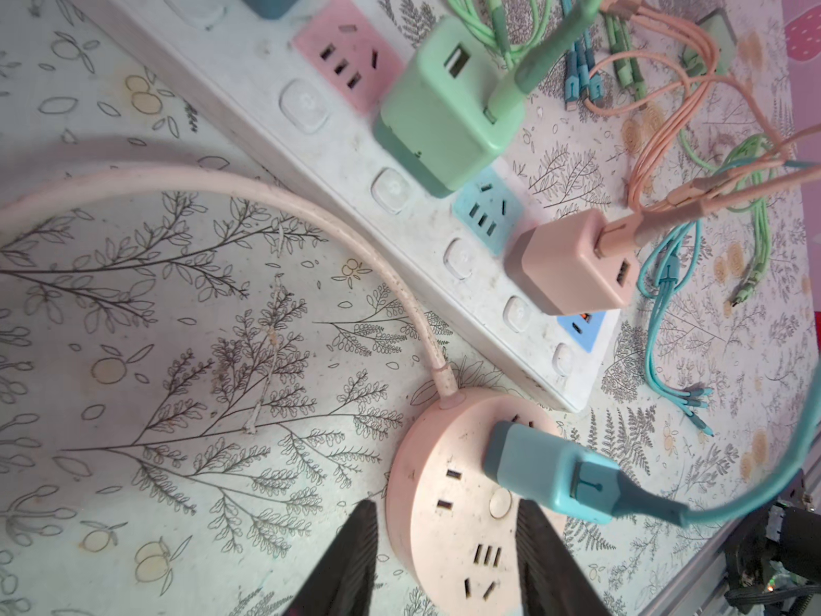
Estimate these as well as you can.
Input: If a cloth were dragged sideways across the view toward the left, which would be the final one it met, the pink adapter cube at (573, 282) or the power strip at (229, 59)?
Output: the power strip
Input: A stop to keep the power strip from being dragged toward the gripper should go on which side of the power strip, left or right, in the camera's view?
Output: right
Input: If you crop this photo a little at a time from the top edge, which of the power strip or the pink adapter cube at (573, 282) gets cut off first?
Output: the power strip
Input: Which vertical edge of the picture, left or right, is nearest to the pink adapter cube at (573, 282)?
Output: right
